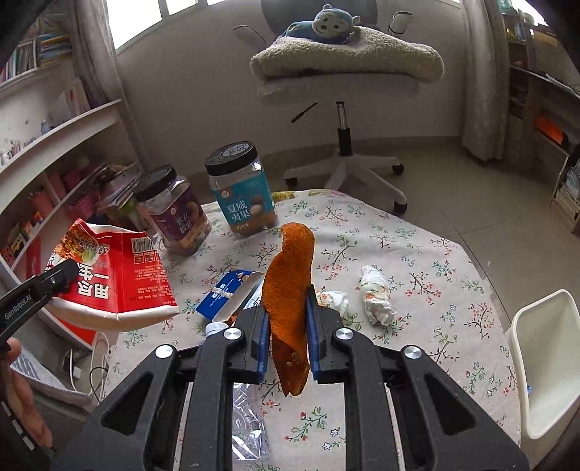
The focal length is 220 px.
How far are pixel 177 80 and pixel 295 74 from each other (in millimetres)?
821

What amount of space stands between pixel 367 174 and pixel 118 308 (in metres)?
0.852

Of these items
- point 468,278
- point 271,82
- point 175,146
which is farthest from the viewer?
point 175,146

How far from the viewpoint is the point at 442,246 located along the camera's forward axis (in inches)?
12.37

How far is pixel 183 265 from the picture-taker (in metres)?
0.396

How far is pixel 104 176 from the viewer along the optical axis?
846 millimetres

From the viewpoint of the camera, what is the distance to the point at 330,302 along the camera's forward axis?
25.8cm

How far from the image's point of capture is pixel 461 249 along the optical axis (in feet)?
0.985

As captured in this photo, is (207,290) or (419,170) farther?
(419,170)

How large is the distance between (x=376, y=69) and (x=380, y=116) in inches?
30.09

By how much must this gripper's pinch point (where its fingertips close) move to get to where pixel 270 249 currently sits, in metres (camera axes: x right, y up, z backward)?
(-0.034, 0.015, -0.256)

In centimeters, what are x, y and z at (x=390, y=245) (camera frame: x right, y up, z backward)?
(16.0, -1.4, -33.4)

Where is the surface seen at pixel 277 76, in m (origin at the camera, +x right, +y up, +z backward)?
(-0.036, 0.457, -0.518)

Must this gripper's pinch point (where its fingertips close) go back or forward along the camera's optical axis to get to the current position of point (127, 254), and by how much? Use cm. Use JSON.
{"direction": "forward", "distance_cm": 4.5}

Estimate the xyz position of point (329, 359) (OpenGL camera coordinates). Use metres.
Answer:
(0.013, -0.042, -0.067)

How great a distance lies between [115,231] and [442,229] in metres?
0.879

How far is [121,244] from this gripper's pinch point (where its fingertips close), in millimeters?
174

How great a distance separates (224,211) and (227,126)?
94.0 cm

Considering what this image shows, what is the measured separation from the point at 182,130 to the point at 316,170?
807 millimetres

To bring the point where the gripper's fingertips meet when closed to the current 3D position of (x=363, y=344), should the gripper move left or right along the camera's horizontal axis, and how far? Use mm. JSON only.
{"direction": "right", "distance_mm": 24}

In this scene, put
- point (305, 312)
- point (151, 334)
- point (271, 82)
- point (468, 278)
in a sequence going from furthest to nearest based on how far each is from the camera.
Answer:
point (271, 82), point (151, 334), point (468, 278), point (305, 312)

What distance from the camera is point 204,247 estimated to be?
0.427 m

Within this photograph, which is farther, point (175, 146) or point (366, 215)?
point (175, 146)

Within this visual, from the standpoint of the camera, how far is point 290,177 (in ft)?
3.357

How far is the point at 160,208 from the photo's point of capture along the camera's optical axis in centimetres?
34.5

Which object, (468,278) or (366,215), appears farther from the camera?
(366,215)

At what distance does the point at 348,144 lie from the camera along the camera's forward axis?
81.6 cm
